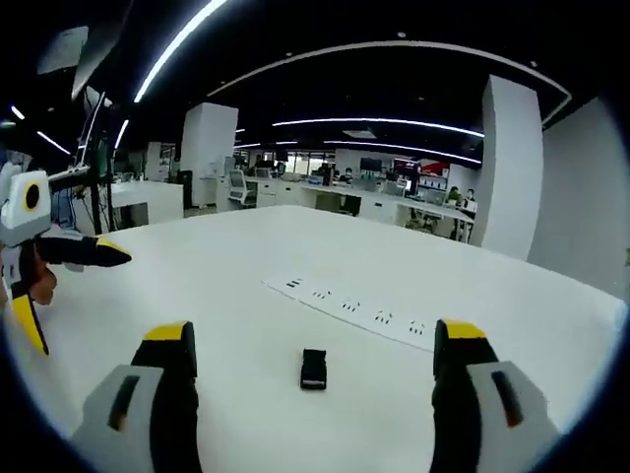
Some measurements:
### For the log: distance between the table at [235, 276] and point [327, 147]? (Unit: cm)
520.5

### For the log: distance between point [402, 271] and the buckle at [313, 369]? (Unit: cm)
27.5

### For the log: distance between point [218, 376] and point [315, 346]? (Unit: cm)
10.0

### For the log: distance between point [465, 288] and point [228, 142]? (Unit: cm)
534.3

### Which one is more in the foreground, the buckle at [313, 369] or the table at [235, 276]?
buckle

### If I'm looking through this camera, how far away is point [473, 315]? (Unit: cm)
22.0

### In terms of depth, which comes first from the camera: point [465, 288] or point [327, 147]?
point [465, 288]

### When you look at this photo, can you tell me which of the two, point [218, 376] or point [228, 142], is positioned farther away from the camera that took it?
point [228, 142]

